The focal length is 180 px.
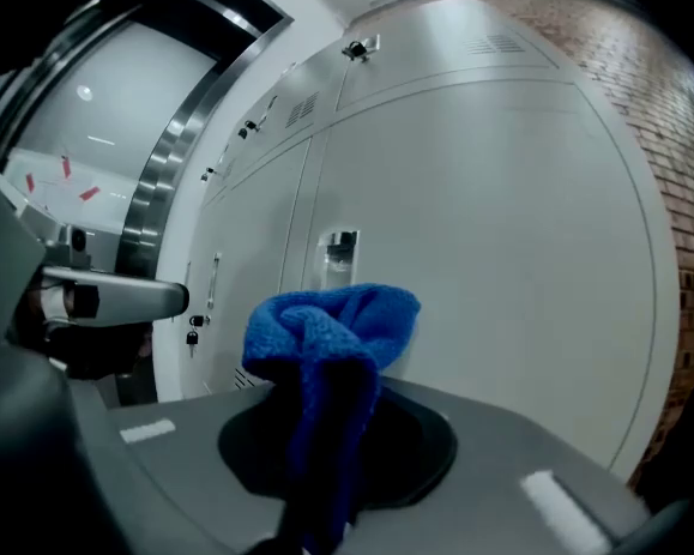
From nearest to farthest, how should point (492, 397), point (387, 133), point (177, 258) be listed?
point (492, 397) → point (387, 133) → point (177, 258)

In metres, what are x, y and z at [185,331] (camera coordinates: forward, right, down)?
(0.421, -0.485, 0.160)

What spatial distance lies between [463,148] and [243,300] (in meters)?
0.28

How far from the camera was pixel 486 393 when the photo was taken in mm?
75

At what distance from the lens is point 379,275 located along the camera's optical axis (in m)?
0.12

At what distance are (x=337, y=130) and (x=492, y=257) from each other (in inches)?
8.07

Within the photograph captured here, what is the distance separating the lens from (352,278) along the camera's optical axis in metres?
0.13

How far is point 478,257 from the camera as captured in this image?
9.1cm

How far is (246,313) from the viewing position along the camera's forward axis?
0.692ft

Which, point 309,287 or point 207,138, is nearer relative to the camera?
point 309,287

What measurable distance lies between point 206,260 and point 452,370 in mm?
473

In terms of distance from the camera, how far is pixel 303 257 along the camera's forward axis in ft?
0.55

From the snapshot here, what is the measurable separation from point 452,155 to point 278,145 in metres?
0.27

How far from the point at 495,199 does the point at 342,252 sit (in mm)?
112

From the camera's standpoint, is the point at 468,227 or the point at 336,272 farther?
the point at 336,272

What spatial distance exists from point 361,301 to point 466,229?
0.08 meters

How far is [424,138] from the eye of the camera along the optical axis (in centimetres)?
11.8

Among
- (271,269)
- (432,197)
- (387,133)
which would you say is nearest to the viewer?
(432,197)

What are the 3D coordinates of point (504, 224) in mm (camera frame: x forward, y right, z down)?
(84, 91, -31)

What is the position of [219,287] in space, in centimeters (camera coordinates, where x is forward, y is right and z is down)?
(27.8, -22.2, 1.6)

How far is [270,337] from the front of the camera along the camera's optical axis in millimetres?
71

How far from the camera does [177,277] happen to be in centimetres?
49.5
